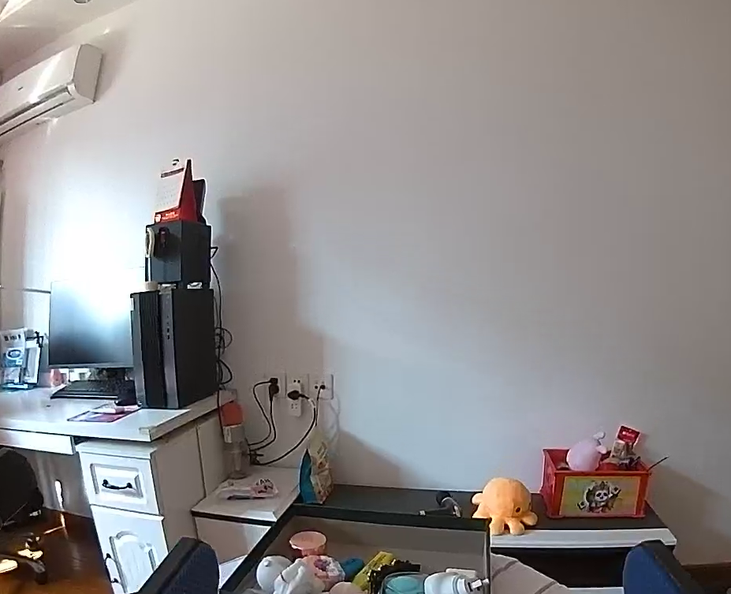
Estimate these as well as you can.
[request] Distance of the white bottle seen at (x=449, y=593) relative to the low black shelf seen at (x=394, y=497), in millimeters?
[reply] 1164 millimeters
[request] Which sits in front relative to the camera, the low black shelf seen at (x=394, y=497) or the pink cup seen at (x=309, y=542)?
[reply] The pink cup
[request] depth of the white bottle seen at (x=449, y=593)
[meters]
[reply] 0.412 meters
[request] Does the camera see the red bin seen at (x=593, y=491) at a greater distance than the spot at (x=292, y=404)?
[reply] No
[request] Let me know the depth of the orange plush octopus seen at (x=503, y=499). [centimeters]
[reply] 126.1 centimeters
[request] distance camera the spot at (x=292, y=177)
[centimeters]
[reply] 172.5 centimeters
